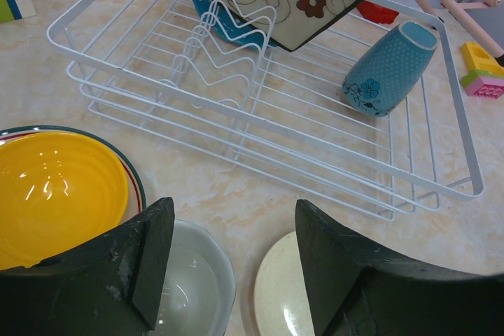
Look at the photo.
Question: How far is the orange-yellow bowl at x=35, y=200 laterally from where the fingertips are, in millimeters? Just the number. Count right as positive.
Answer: -165

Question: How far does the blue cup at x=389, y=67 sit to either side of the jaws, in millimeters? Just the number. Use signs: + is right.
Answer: +193

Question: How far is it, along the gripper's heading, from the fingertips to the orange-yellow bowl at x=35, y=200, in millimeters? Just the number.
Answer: 60

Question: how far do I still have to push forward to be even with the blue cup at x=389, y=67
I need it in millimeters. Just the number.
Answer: 252

